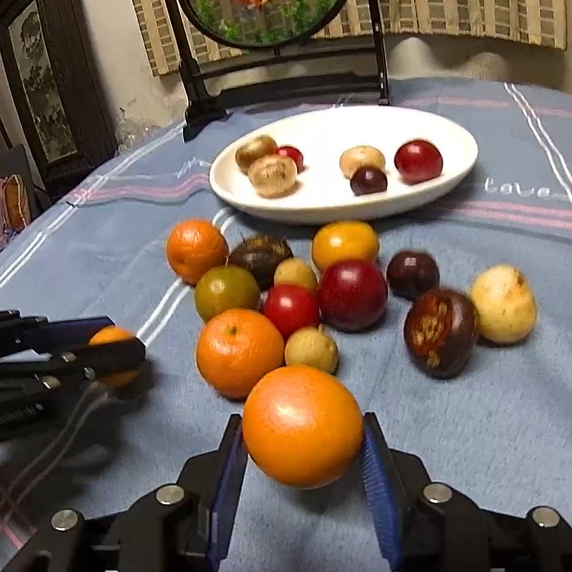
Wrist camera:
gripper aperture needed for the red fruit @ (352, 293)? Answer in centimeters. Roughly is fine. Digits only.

4

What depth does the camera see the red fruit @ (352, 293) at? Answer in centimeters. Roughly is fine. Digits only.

18

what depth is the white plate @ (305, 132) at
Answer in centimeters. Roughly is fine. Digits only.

40

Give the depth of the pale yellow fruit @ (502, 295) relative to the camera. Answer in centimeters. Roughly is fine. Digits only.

16

